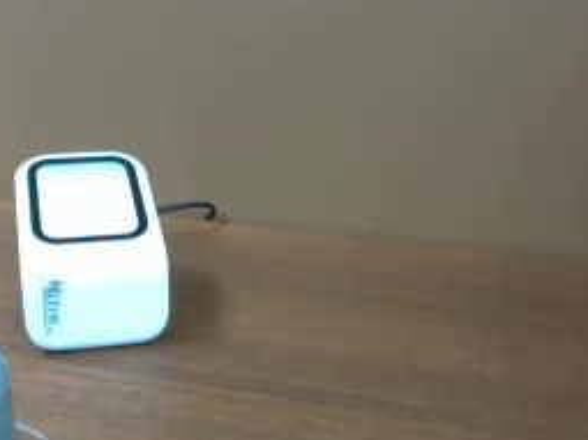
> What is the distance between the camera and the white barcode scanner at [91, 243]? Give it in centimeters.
46.4cm
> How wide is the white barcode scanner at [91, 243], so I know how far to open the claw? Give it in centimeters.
8.9cm
